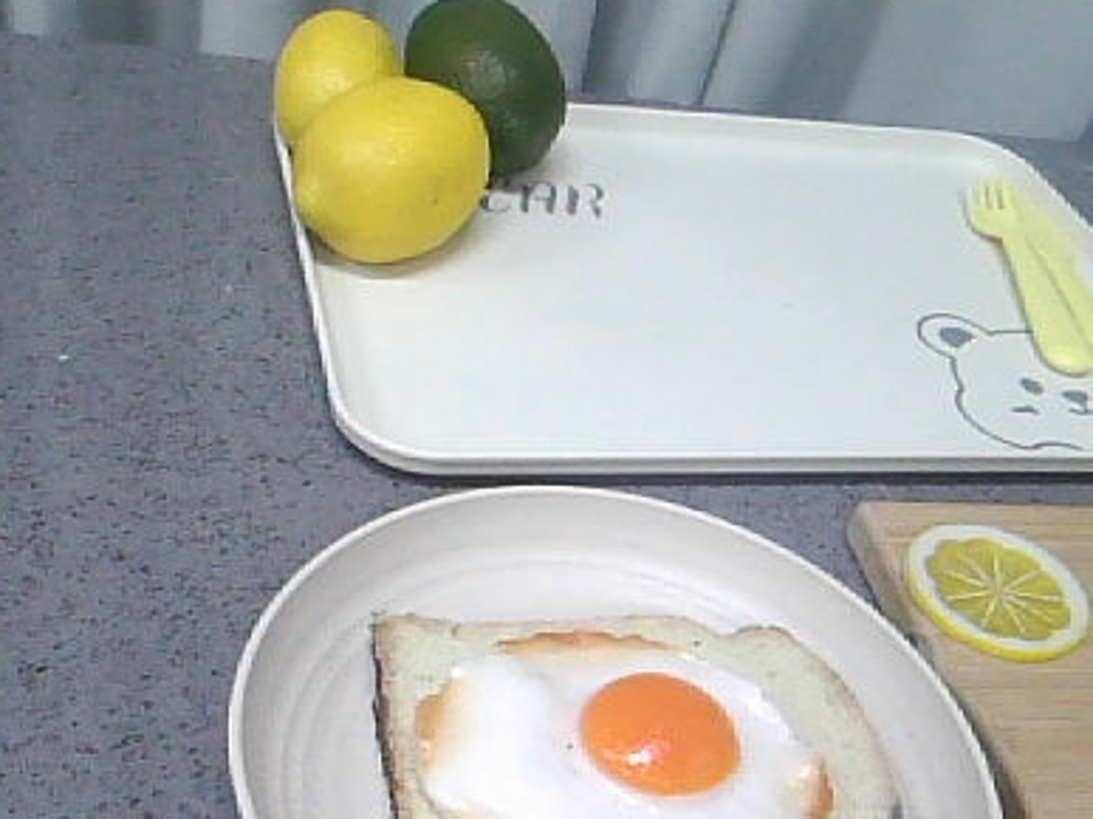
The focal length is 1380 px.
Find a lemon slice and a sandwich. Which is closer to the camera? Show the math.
Lemon slice: pixel (998, 588), depth ≈ 43.6 cm
Sandwich: pixel (625, 783), depth ≈ 33.7 cm
Compare the depths: 33.7 < 43.6
Closer: sandwich
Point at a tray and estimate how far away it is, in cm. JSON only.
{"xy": [735, 306], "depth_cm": 57.0}
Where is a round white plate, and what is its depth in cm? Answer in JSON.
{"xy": [320, 744], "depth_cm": 35.6}
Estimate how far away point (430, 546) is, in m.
0.400
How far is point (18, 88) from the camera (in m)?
0.601
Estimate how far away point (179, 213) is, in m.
0.547
